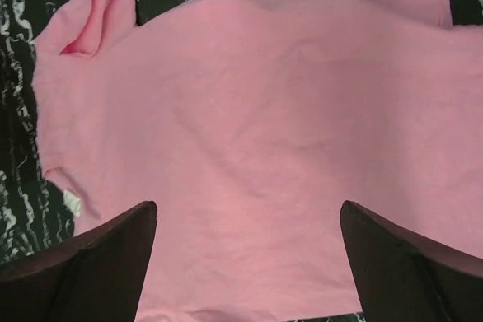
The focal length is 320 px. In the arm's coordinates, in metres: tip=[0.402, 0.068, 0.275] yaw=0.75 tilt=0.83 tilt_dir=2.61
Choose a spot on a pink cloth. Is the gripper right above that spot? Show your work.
Pink cloth: pixel (302, 89)
Spot straight below the gripper: (314, 163)
Error right in the picture ≈ -0.015 m
Error up in the picture ≈ 0.092 m
Picture right, in the arm's axes = (cos(yaw), sin(yaw)) = (cos(0.75), sin(0.75)) = (0.732, 0.682)
Picture up, in the arm's axes = (-sin(yaw), cos(yaw)) = (-0.682, 0.732)
Move = error right × picture right + error up × picture up = -0.015 × (0.732, 0.682) + 0.092 × (-0.682, 0.732) = (-0.074, 0.057) m
Goal = tip + move = (0.402, 0.068) + (-0.074, 0.057) = (0.328, 0.125) m
Length of the move = √((-0.074)² + 0.057²) = 0.093 m
Lined up (within 0.02 m)? 0.093 ≥ 0.02, so no
